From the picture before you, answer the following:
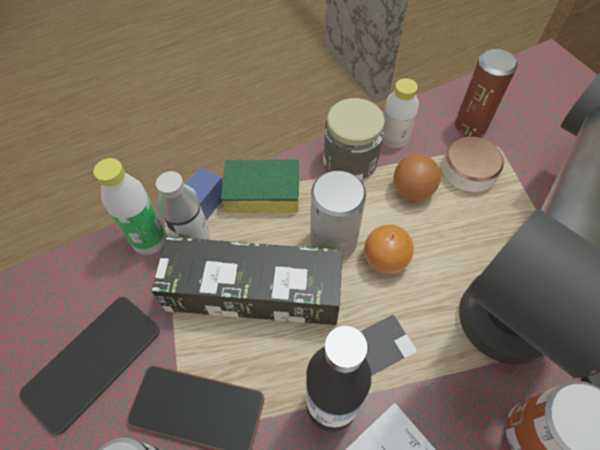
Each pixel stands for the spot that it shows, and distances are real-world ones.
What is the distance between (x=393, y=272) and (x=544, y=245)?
0.279 metres

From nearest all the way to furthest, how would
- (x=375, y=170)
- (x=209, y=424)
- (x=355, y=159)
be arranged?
(x=209, y=424)
(x=355, y=159)
(x=375, y=170)

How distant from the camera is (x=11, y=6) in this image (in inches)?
90.76

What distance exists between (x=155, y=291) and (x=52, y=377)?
0.531ft

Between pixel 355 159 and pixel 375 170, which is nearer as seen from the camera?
pixel 355 159

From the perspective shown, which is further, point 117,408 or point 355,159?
point 355,159

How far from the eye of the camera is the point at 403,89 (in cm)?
65.4

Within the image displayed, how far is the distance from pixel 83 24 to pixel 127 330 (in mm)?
2129

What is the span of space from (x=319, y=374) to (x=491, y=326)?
262 mm

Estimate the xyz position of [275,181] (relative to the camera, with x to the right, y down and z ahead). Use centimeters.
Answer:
(-3.5, -6.2, 66.0)

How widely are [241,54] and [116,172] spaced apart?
5.692 ft

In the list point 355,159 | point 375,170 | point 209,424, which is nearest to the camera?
point 209,424

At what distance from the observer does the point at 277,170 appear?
0.671 m

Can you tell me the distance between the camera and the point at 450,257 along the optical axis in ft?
2.085

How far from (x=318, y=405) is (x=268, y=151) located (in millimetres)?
1467

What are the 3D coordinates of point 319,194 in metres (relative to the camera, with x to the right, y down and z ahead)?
(0.023, -0.036, 0.544)

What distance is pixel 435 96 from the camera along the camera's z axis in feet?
2.607

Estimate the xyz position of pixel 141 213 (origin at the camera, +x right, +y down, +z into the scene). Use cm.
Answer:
(-19.4, -1.4, 57.0)

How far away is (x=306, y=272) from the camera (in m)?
0.553

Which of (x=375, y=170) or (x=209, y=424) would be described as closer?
(x=209, y=424)

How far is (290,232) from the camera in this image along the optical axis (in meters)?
0.660

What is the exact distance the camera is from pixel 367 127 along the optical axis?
633mm

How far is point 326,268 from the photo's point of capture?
0.555 meters
